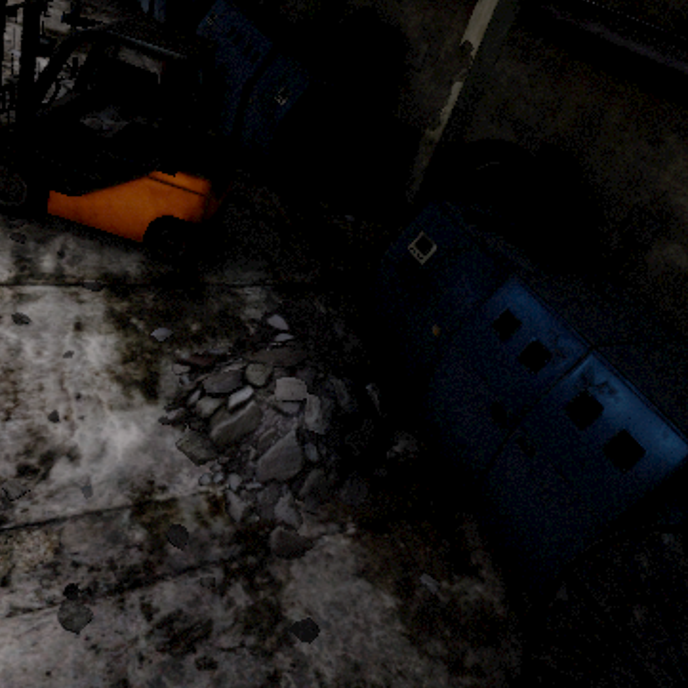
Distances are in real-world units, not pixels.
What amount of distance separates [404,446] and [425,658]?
1.92 m

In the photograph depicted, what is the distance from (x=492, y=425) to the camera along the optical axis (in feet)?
17.8

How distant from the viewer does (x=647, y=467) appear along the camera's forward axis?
4.45 metres

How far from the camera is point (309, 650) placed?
14.3 ft

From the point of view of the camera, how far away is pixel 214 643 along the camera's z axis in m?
4.21

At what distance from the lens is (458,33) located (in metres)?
13.4

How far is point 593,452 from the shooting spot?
15.5 ft

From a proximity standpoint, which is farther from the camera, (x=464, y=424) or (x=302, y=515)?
(x=464, y=424)

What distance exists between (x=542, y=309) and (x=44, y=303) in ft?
15.3

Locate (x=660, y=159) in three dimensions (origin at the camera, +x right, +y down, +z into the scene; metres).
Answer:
(5.27, -3.08, 9.59)

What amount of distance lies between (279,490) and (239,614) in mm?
1033

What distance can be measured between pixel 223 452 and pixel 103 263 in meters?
2.81

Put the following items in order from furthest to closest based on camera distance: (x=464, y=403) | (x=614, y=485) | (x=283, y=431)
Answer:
(x=464, y=403) → (x=283, y=431) → (x=614, y=485)

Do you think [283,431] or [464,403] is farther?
[464,403]

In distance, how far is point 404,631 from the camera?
4.67 m

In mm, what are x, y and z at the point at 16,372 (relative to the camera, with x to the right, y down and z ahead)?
(-2720, 198, 5287)

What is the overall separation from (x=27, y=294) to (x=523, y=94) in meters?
10.1

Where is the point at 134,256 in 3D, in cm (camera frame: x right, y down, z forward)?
(-240, -105, 705)

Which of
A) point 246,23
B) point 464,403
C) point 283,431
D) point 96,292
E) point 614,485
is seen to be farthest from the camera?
point 246,23

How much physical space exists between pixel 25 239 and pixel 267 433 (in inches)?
142

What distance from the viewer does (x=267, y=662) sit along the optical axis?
4226 mm

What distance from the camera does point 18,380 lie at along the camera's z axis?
5.24 metres

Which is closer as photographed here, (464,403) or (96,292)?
(464,403)
